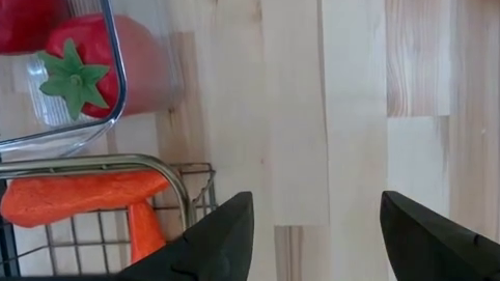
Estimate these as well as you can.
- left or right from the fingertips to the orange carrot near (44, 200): Left
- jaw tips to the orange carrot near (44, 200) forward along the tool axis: 12.0 cm
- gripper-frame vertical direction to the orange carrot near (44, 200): Down
